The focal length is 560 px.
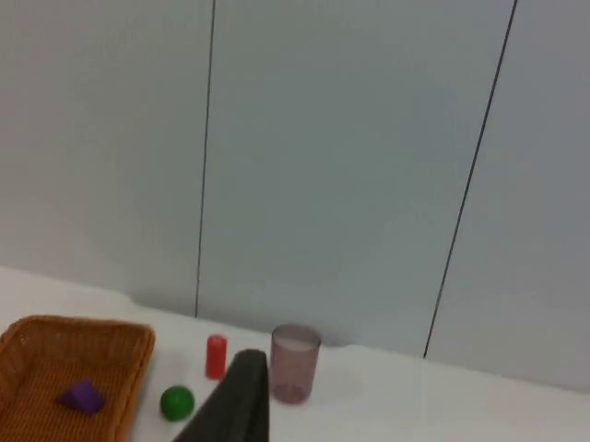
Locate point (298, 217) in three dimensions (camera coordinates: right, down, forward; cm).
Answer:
(0.7, -3.1, 89.4)

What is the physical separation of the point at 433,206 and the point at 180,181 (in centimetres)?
40.2

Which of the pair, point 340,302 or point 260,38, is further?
point 340,302

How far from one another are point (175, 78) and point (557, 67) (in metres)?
0.527

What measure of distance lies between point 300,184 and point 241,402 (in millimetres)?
787

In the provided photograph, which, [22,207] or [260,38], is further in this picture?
[22,207]

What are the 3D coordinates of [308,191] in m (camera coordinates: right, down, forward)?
(0.022, -0.070, 0.872)

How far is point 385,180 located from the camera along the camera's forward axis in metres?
0.838

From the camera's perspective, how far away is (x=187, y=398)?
0.737 metres

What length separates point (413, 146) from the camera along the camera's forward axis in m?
0.809

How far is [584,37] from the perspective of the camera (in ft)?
2.322

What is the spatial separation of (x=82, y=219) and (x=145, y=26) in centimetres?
35.3

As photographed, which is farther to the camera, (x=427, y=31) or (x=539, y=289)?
(x=539, y=289)

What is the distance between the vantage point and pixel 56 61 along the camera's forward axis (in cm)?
86.9

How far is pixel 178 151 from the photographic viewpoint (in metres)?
0.891

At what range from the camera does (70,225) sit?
3.246 ft

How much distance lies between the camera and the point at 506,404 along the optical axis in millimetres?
869

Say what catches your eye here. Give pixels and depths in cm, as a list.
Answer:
- purple block (82, 396): 70.7 cm
- basket (55, 334): 79.5 cm
